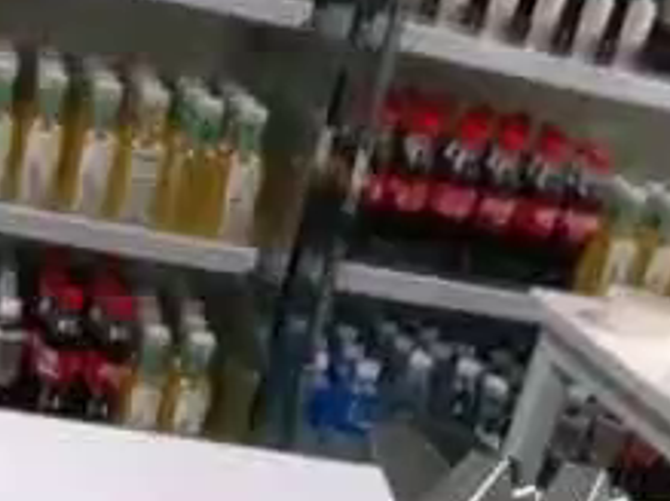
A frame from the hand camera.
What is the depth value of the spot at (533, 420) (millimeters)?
1456mm

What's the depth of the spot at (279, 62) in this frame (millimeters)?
1537mm

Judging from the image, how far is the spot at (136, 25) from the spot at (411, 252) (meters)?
0.585m

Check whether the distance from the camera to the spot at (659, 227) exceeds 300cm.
no

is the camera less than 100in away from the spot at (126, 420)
yes

